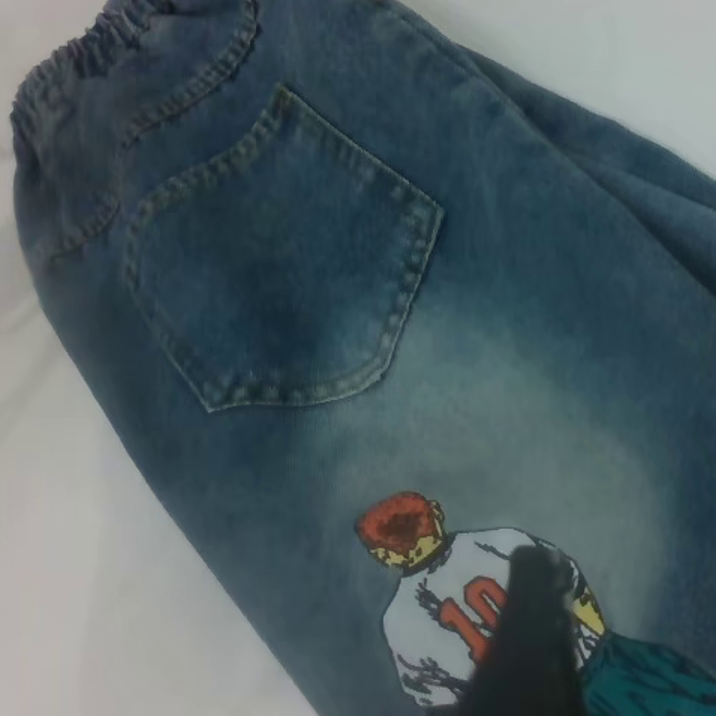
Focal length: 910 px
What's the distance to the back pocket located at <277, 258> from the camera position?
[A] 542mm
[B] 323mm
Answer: B
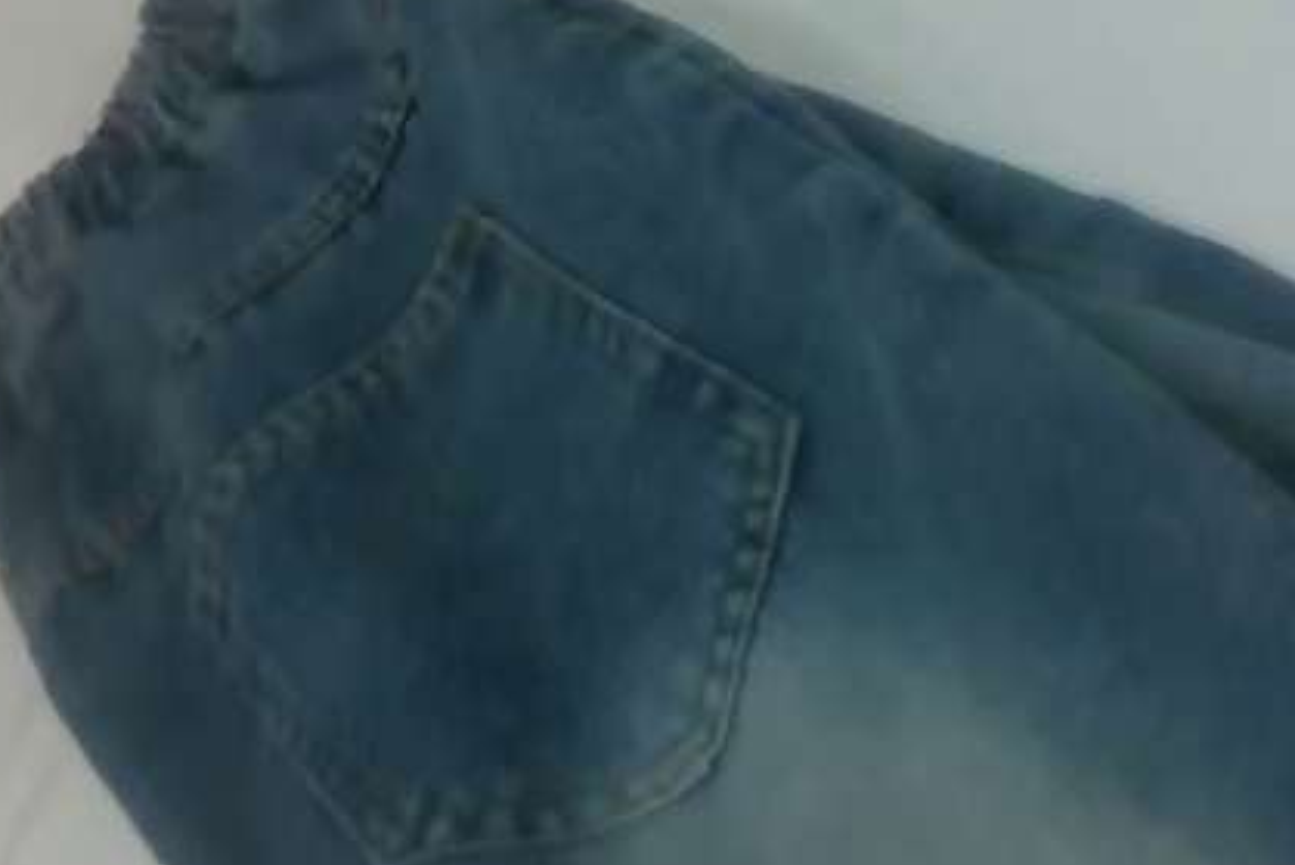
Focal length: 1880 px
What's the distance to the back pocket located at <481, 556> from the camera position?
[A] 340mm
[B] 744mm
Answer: A
